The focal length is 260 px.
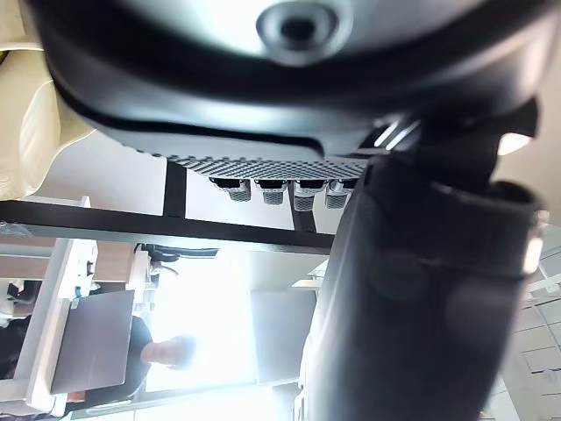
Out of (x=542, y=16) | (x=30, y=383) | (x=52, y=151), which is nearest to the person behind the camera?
(x=542, y=16)

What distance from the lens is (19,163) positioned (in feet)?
0.72

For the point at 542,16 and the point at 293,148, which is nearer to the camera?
the point at 542,16

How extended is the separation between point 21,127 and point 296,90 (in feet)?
0.94

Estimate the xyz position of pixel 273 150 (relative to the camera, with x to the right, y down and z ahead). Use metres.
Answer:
(-0.005, -0.018, 0.062)

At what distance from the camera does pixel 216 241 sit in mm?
288

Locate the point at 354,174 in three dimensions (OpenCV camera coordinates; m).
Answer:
(0.018, -0.015, 0.077)

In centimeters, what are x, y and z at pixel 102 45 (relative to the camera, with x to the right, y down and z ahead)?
(-3.0, -2.8, 4.1)

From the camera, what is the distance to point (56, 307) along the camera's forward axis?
31.60 inches

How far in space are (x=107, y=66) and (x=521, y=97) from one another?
0.226ft

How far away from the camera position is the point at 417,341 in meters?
0.05

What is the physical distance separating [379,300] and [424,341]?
1.1cm

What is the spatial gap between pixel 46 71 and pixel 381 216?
11.93 inches

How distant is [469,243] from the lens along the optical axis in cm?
4.8

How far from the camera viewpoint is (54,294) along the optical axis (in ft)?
2.65

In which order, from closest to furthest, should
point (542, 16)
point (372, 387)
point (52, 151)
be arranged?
point (542, 16) → point (372, 387) → point (52, 151)

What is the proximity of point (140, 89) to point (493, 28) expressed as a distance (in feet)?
0.18

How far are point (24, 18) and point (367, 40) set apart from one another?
0.27m

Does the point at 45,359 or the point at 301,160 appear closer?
the point at 301,160

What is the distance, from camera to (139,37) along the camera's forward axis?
4.1 centimetres

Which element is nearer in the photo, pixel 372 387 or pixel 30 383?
pixel 372 387

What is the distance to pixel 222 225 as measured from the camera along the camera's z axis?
0.30 m

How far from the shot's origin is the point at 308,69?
0.141ft
